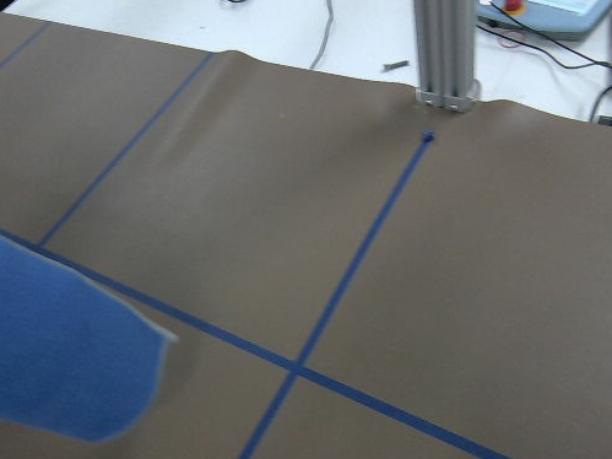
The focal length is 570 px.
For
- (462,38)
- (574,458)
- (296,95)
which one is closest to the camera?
(574,458)

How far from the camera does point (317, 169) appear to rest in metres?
0.683

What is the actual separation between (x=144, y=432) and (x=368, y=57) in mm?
678

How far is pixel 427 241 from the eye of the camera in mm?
591

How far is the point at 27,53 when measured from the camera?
0.982m

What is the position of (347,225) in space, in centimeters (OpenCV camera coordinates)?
(4.6, -0.5, 62.5)

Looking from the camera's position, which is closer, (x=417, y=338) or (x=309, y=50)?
(x=417, y=338)

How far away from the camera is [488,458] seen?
455mm

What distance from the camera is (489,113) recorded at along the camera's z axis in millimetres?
674

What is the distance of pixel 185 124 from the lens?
0.784 m

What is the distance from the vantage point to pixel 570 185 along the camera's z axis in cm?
59.1

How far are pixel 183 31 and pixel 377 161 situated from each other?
0.622 meters

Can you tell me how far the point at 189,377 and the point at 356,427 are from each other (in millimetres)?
174

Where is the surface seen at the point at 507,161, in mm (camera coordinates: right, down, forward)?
(224, -76, 628)

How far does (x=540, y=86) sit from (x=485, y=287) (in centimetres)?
41.5

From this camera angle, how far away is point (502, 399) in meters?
0.480

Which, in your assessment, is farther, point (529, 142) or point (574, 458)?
point (529, 142)

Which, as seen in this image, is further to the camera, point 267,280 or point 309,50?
point 309,50

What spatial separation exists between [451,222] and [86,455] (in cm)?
42.8

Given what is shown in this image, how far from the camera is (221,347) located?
571 millimetres

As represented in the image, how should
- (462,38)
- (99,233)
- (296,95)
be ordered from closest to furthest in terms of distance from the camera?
(462,38) → (99,233) → (296,95)

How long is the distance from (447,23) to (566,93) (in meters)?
0.276

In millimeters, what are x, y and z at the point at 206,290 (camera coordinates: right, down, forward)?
(-107, 66, 616)
